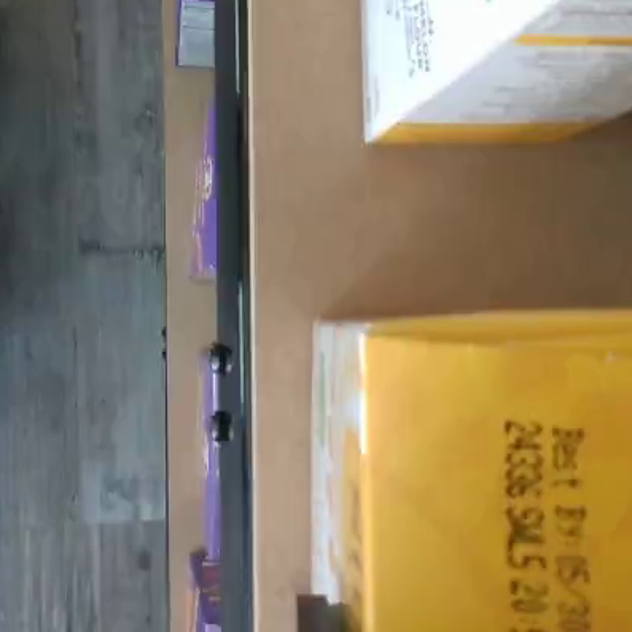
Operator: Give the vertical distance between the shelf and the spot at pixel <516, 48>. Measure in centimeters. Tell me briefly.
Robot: Its height is 9.0 centimetres.
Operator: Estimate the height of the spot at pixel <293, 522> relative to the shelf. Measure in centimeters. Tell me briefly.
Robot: Its height is 0.0 centimetres.
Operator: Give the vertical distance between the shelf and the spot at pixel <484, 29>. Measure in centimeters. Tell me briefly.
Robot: It's 8.9 centimetres up.
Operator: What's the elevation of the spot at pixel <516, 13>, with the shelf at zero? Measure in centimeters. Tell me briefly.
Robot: It's 10.2 centimetres up.
